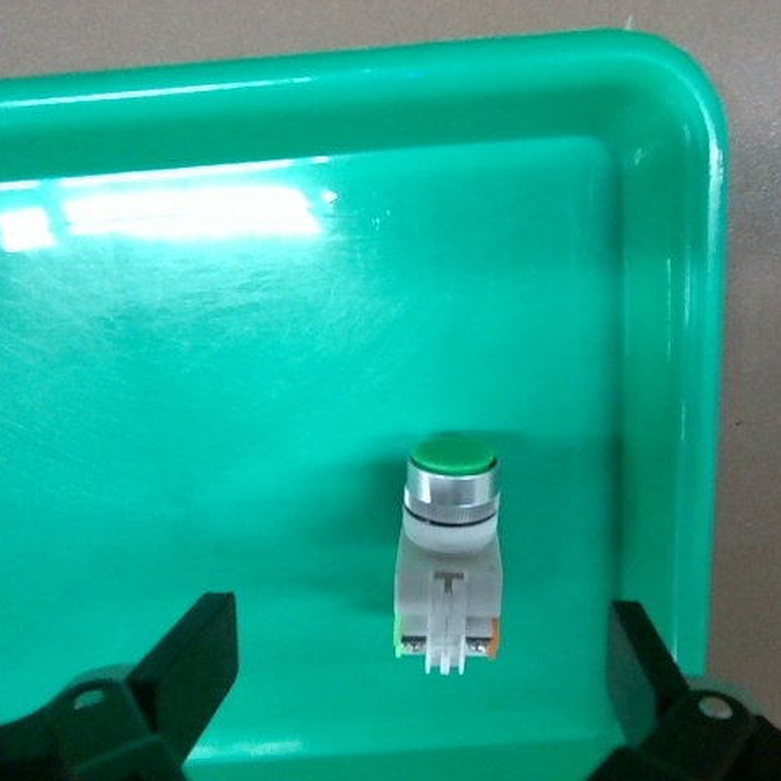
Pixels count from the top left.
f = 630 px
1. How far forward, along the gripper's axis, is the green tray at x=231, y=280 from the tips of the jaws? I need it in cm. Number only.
3.0
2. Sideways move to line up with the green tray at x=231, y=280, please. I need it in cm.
left by 5.8
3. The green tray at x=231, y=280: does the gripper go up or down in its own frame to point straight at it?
up
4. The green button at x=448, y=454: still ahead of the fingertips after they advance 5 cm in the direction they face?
nope
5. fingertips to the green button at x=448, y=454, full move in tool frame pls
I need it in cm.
right by 0.6, up by 4.4, forward by 2.2
